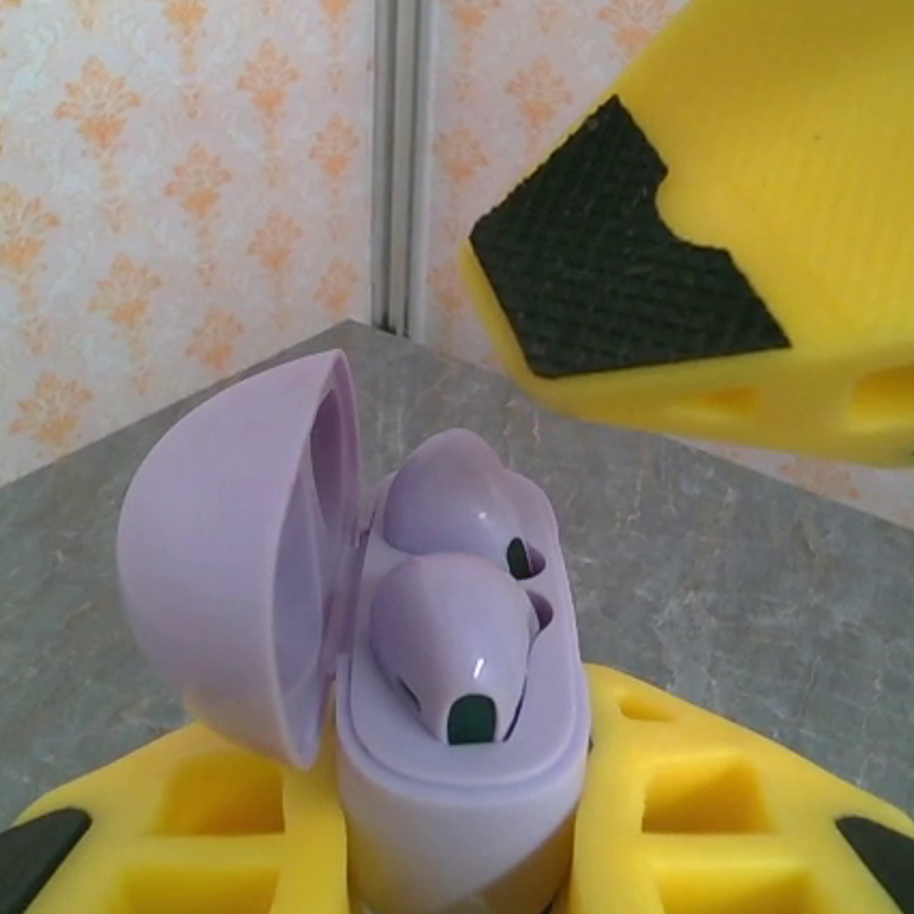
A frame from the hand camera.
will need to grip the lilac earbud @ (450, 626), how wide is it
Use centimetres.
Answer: 1.2 cm
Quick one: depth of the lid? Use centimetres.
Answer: 5.8 cm
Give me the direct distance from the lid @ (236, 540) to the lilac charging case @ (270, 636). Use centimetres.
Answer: 0.7 cm
